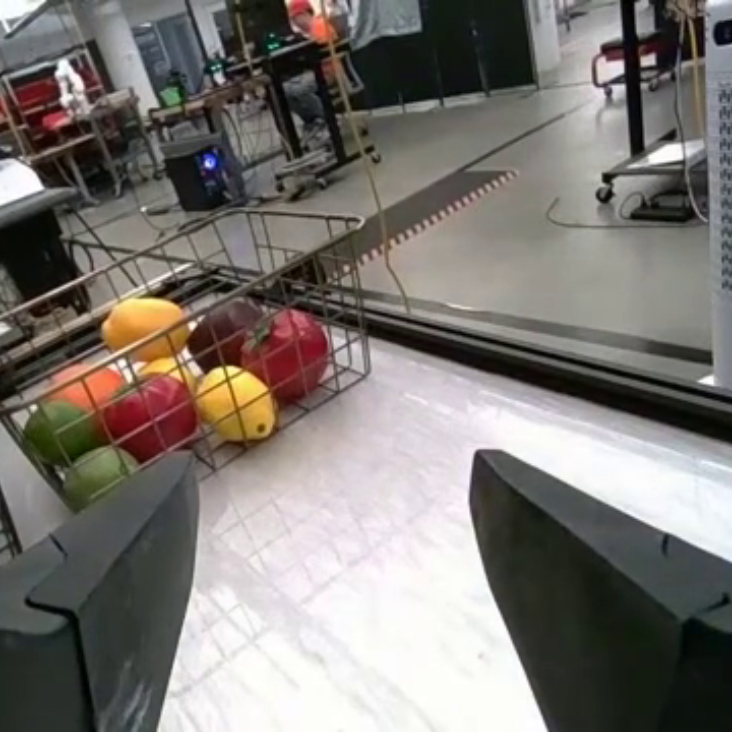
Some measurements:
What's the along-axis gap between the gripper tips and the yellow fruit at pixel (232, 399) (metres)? About 0.35 m along the axis.
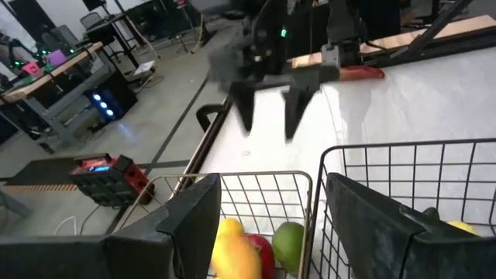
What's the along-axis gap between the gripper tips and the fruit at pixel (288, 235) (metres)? About 0.18 m along the axis.
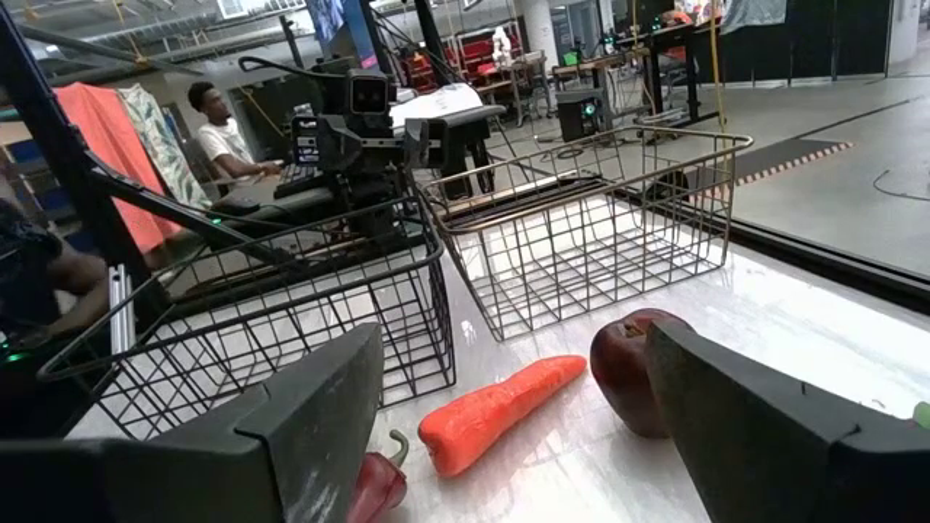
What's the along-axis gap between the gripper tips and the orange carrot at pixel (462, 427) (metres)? About 0.15 m along the axis.
